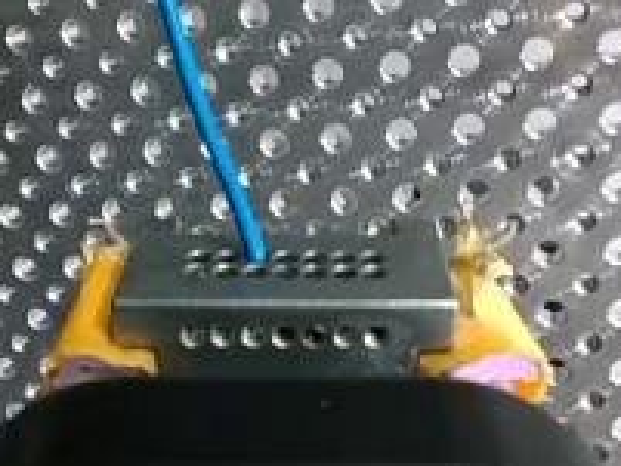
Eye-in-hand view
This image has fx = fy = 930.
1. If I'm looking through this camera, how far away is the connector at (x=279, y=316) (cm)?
The camera is 12.2cm from the connector at (x=279, y=316).
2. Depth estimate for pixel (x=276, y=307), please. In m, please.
0.122m, roughly.
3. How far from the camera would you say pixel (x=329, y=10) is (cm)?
Depth: 27.2cm.
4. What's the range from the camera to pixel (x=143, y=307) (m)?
About 0.122m.
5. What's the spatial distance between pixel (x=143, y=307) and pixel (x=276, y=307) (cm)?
It comes to 1.8cm.
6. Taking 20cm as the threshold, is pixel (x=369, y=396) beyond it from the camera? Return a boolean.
false
